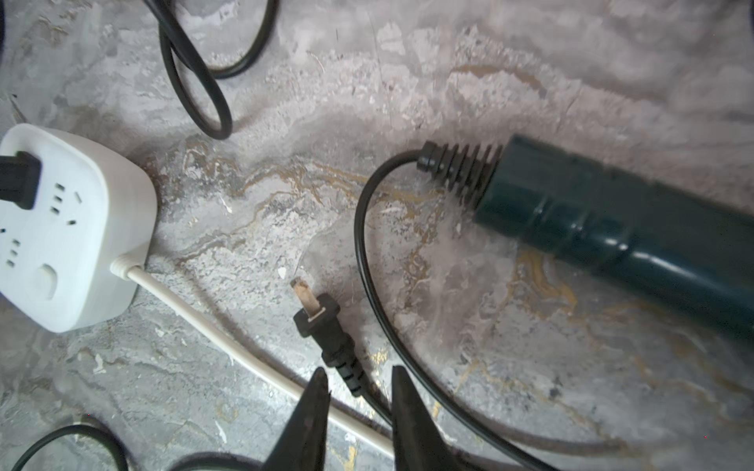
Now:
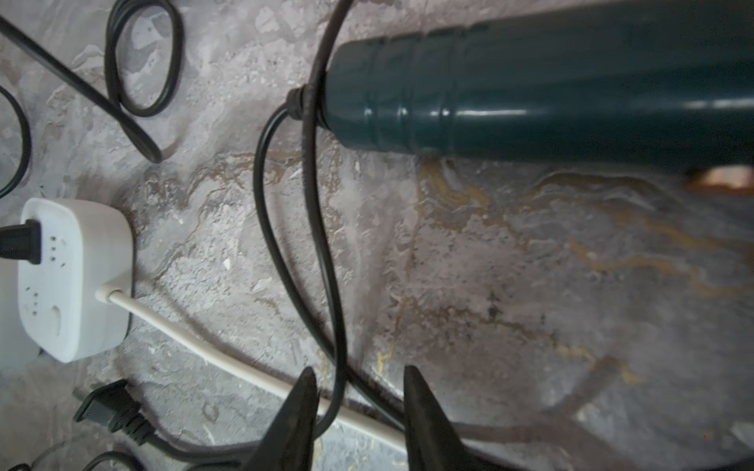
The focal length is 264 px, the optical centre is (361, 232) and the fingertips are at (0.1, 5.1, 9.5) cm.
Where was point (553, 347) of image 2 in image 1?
[595, 433]
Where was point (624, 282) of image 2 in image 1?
[666, 398]
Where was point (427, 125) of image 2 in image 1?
[599, 249]
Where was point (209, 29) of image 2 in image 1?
[315, 13]
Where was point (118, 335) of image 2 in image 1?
[120, 309]
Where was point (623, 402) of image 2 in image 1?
out of view
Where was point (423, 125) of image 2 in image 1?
[594, 247]
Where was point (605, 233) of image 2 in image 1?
[664, 358]
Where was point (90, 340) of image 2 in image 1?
[92, 313]
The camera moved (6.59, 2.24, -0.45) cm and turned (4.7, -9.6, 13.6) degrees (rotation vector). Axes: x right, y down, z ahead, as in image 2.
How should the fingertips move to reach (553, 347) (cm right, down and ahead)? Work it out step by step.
Match in image 1: (595, 433)
Lens distortion: small
With the camera's turn undone = (595, 433) rotated by (-4.7, 9.6, -13.6) degrees = (772, 433)
Shift in x = 772 - 553 = 219 px
Pixels from centre = 772 - 361 = 411 px
Depth = (focal length * move right - pixels from centre * move ahead) / shift = (264 * 6.59 - 411 * (-0.45)) / 219 = (1739.76 - (-184.95)) / 219 = 1924.71 / 219 = 8.8 cm
Right of the camera ~ 6.4 cm
Down from the camera ~ 3.6 cm
Offset = (right, down, depth) - fingertips = (6.4, 3.6, 8.8) - (0.1, 5.1, 9.5) = (6.3, -1.5, -0.7) cm
Between the fingers? no
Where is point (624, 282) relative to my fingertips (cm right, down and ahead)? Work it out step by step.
Match in image 1: (666, 398)
Lens distortion: small
With the camera's turn undone = (666, 398) rotated by (-4.7, 9.6, -13.6) degrees = (869, 372)
Shift in x = 869 - 624 = 245 px
Pixels from centre = 869 - 361 = 508 px
Depth = (focal length * move right - pixels from centre * move ahead) / shift = (264 * 6.59 - 508 * (-0.45)) / 245 = (1739.76 - (-228.6)) / 245 = 1968.36 / 245 = 8.0 cm
Right of the camera = (x - centre x) * depth / focal length = (624 - 361) * 8.0 / 264 = 8.0 cm
Down from the camera = (y - centre y) * depth / focal length = (282 - 232) * 8.0 / 264 = 1.5 cm
Offset = (right, down, depth) - fingertips = (8.0, 1.5, 8.0) - (0.1, 5.1, 9.5) = (7.9, -3.6, -1.5) cm
Between the fingers? no
